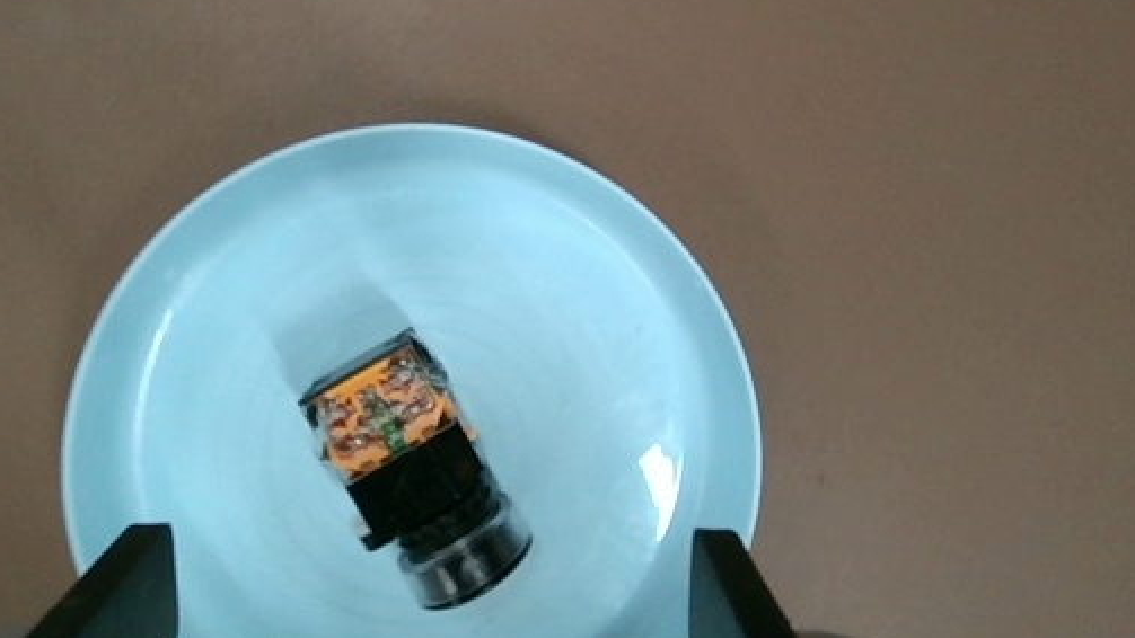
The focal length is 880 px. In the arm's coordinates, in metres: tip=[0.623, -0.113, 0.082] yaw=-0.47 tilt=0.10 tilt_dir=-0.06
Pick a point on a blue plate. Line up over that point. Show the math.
Blue plate: pixel (213, 307)
Where the gripper would land: (425, 482)
Offset right in the picture ≈ -0.057 m
Offset up in the picture ≈ 0.043 m
Picture right, in the arm's axes = (cos(yaw), sin(yaw)) = (cos(-0.47), sin(-0.47)) = (0.892, -0.453)
Picture up, in the arm's axes = (-sin(yaw), cos(yaw)) = (0.453, 0.892)
Move = offset right · picture right + offset up · picture up = -0.057 · (0.892, -0.453) + 0.043 · (0.453, 0.892) = (-0.031, 0.064) m
Goal = tip + move = (0.623, -0.113) + (-0.031, 0.064) = (0.592, -0.049) m
Length of the move = √((-0.031)² + 0.064²) = 0.071 m
Lined up before moving (within 0.02 m)? 0.071 ≥ 0.02, so no
